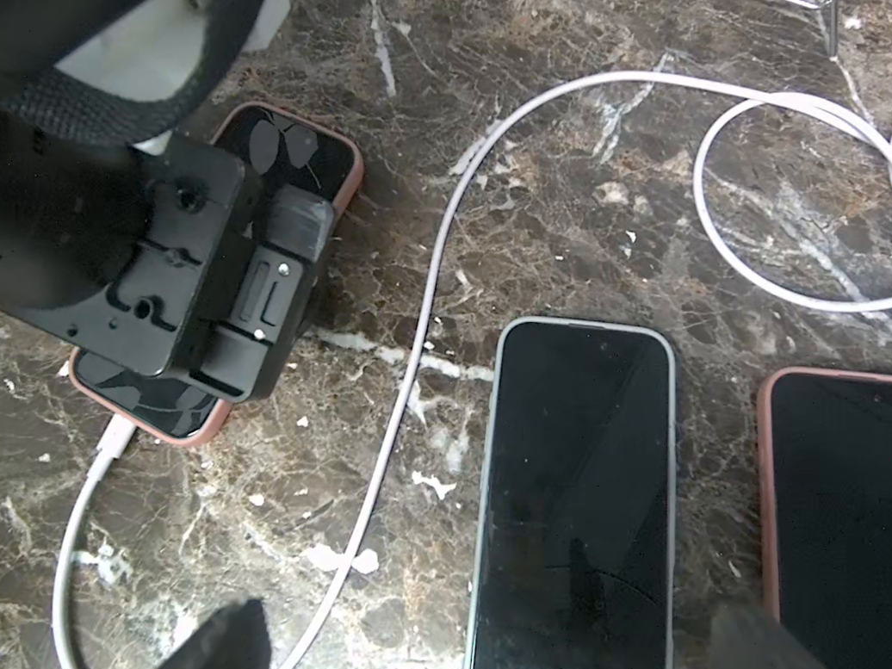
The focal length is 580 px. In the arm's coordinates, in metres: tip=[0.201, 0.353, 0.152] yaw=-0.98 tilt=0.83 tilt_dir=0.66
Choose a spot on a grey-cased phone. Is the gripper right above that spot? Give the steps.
Grey-cased phone: at (572, 480)
Where the gripper would land: (508, 575)
Gap right in the image ≈ 0.025 m
Gap up in the image ≈ 0.032 m
Image right, in the arm's axes = (cos(yaw), sin(yaw)) = (cos(-0.98), sin(-0.98)) = (0.557, -0.830)
Image up, in the arm's axes = (-sin(yaw), cos(yaw)) = (0.830, 0.557)
Move = gap right × image right + gap up × image up = 0.025 × (0.557, -0.830) + 0.032 × (0.830, 0.557) = (0.040, -0.003) m
Goal = tip + move = (0.201, 0.353) + (0.040, -0.003) = (0.241, 0.350) m
Length of the move = √(0.040² + (-0.003)²) = 0.040 m
Lined up (within 0.02 m)? 0.040 ≥ 0.02, so no
